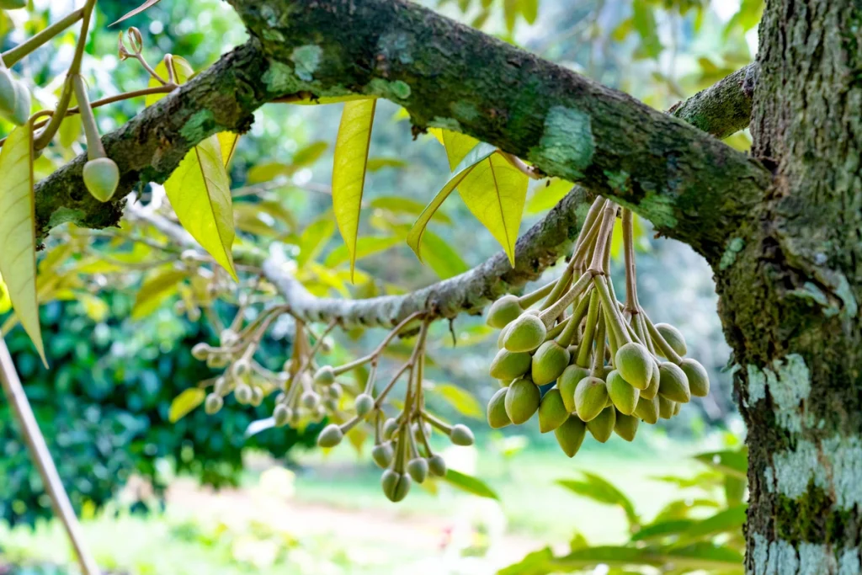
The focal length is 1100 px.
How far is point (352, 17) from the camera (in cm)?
49.1
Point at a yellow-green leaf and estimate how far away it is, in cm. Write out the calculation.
Location: (351, 169)
Opposite edges: (351, 273), (358, 100)
Span in pixels = √((358 - 351)² + (273 - 100)²) = 173 px
Physical span ≈ 10.5 cm
Depth = focal length · physical span / span in pixels = 1100 · 10.5 / 173 = 66.8 cm
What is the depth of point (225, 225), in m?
0.651
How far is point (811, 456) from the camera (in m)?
0.472
